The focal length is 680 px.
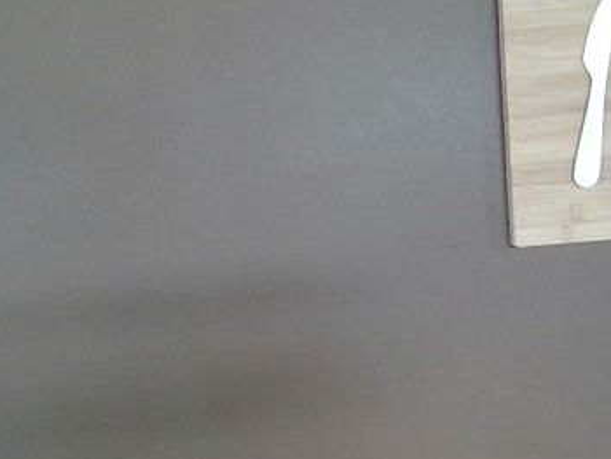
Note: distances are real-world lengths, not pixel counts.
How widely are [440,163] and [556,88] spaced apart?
0.387 feet

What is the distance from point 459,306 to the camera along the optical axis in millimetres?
614

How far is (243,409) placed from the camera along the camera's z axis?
0.63 meters

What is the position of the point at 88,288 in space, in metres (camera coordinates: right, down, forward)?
(-0.196, 0.055, 0.628)

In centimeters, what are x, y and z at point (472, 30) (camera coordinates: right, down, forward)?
(14.7, -17.4, 59.9)

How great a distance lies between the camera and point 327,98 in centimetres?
60.8

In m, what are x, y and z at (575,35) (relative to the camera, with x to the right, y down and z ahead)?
(0.233, -0.167, 0.581)

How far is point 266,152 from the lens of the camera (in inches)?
24.16

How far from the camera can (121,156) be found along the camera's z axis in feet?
2.03

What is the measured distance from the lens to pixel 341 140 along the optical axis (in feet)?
2.00

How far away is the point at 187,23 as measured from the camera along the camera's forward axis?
0.61m

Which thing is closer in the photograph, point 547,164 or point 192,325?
point 547,164

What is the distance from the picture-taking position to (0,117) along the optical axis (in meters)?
0.62

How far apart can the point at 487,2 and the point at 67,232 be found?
16.69 inches

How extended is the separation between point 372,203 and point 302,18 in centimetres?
17.1

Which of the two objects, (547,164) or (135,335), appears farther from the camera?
(135,335)

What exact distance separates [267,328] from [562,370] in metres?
0.28

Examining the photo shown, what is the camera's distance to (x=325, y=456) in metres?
0.63

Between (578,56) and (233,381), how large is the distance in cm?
42.4

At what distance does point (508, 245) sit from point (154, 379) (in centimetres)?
35.0
